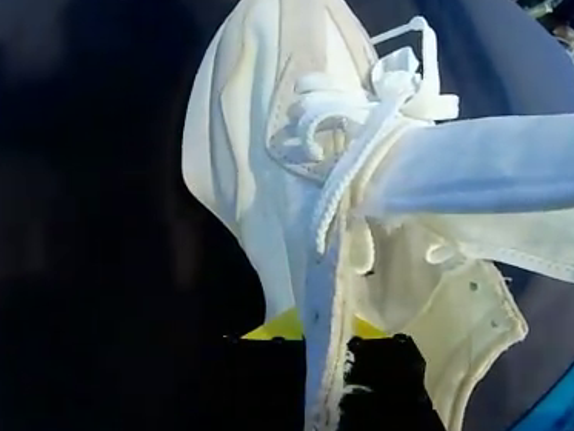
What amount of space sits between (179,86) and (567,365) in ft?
1.99

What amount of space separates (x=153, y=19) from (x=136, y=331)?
18.0 centimetres

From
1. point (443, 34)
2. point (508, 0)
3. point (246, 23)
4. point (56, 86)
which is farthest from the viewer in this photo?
point (508, 0)

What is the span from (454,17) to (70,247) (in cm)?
40.7

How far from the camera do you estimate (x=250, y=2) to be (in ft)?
0.40

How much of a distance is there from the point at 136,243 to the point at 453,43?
333 mm

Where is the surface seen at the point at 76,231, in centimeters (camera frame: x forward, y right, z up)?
(14.1, -10.8, -1.1)

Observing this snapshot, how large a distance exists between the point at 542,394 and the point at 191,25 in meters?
0.56

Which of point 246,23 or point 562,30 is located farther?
point 562,30

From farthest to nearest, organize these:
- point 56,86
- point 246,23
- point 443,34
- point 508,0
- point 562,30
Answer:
point 562,30 > point 508,0 > point 443,34 > point 56,86 > point 246,23

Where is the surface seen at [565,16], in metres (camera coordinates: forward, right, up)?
(1.918, 2.841, 1.983)

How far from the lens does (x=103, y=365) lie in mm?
139

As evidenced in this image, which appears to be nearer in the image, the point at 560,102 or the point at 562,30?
the point at 560,102

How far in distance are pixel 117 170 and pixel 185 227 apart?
1.85 inches

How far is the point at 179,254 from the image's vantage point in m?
0.16

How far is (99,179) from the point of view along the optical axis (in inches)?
5.84

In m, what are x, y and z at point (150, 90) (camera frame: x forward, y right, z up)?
(0.161, -0.078, 0.068)

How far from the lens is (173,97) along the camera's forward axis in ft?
0.55

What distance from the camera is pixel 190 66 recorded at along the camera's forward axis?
17.1cm

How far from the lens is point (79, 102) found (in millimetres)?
145

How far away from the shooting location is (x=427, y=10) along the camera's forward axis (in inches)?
10.29

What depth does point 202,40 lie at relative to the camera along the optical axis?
0.572ft

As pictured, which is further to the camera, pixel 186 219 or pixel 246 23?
pixel 186 219
